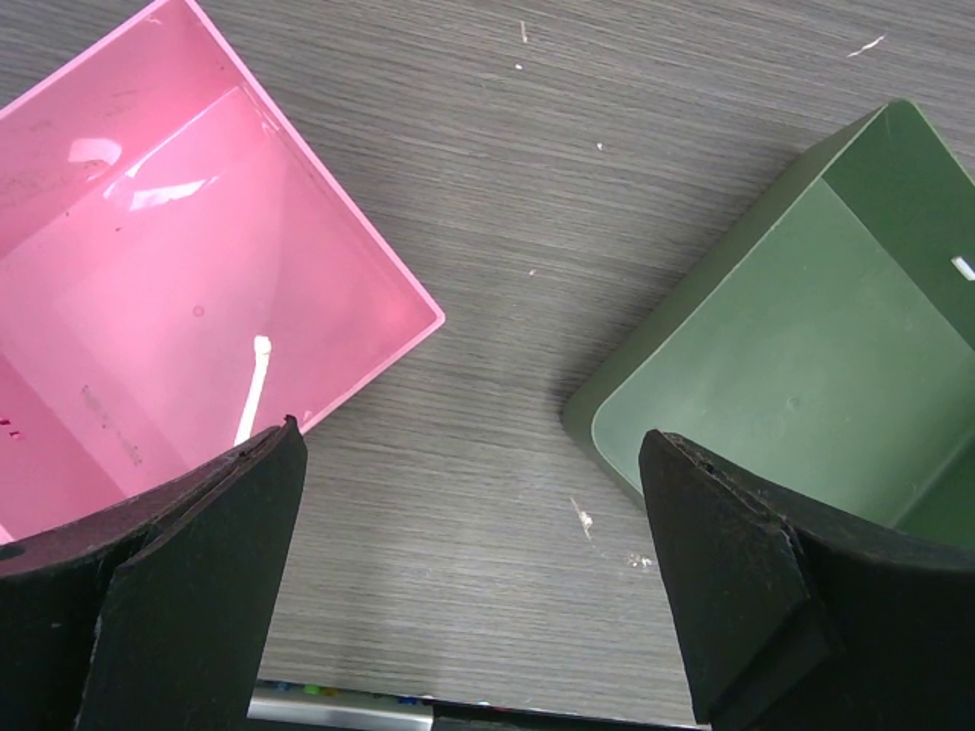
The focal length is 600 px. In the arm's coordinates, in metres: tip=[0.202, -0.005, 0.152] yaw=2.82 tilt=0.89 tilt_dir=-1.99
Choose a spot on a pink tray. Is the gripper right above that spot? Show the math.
Pink tray: pixel (180, 242)
Where the gripper would land: (445, 409)
Gap right in the picture: about -0.121 m
Gap up in the picture: about 0.078 m
Picture right, in the arm's axes = (cos(yaw), sin(yaw)) = (cos(2.82), sin(2.82)) = (-0.949, 0.316)
Picture up, in the arm's axes = (-sin(yaw), cos(yaw)) = (-0.316, -0.949)
Move = gap right * picture right + gap up * picture up = -0.121 * (-0.949, 0.316) + 0.078 * (-0.316, -0.949) = (0.090, -0.112) m
Goal = tip + move = (0.202, -0.005) + (0.090, -0.112) = (0.292, -0.117) m
Length of the move = sqrt(0.090^2 + (-0.112)^2) = 0.144 m
Lined up (within 0.02 m)? 0.144 >= 0.02, so no
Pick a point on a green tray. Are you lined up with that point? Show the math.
Green tray: pixel (811, 354)
Where the gripper would land: (445, 409)
Gap right in the picture: about 0.191 m
Gap up in the picture: about 0.027 m
Picture right, in the arm's axes = (cos(yaw), sin(yaw)) = (cos(2.82), sin(2.82)) = (-0.949, 0.316)
Picture up, in the arm's axes = (-sin(yaw), cos(yaw)) = (-0.316, -0.949)
Move = gap right * picture right + gap up * picture up = 0.191 * (-0.949, 0.316) + 0.027 * (-0.316, -0.949) = (-0.190, 0.035) m
Goal = tip + move = (0.202, -0.005) + (-0.190, 0.035) = (0.012, 0.030) m
Length of the move = sqrt((-0.190)^2 + 0.035^2) = 0.193 m
Lined up (within 0.02 m)? 0.193 >= 0.02, so no
